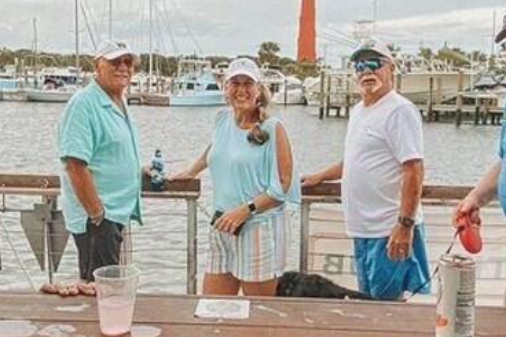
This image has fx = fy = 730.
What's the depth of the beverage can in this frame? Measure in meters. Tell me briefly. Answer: In camera coordinates, the beverage can has a depth of 1.091 m.
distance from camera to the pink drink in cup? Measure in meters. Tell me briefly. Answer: Looking through the camera, the pink drink in cup is about 1.180 m away.
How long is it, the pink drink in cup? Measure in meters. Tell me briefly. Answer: Tip to tip, the pink drink in cup measures about 0.111 m.
